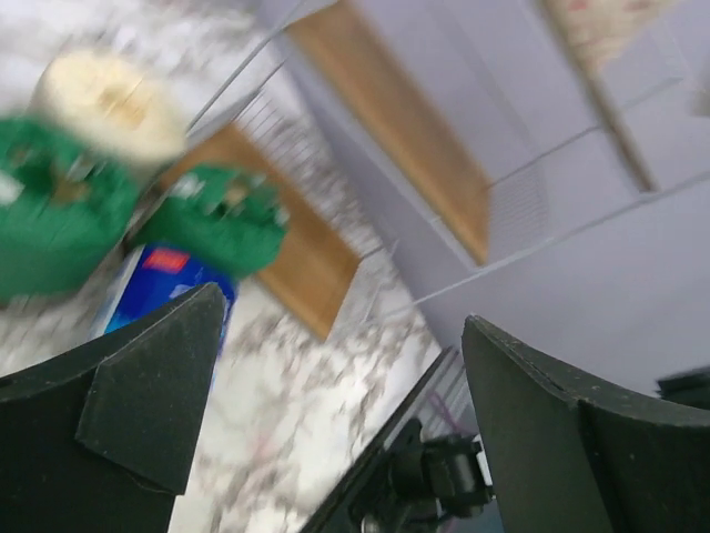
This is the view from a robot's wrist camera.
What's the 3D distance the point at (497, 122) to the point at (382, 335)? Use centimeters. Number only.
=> 37.9
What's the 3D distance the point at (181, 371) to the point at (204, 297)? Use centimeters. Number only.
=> 3.3
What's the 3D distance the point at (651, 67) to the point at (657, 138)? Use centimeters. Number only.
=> 9.2
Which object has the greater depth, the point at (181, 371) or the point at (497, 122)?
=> point at (497, 122)
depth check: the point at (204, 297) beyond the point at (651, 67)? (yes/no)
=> No
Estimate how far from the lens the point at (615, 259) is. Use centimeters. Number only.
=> 64.4
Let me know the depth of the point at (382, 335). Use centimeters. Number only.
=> 70.0
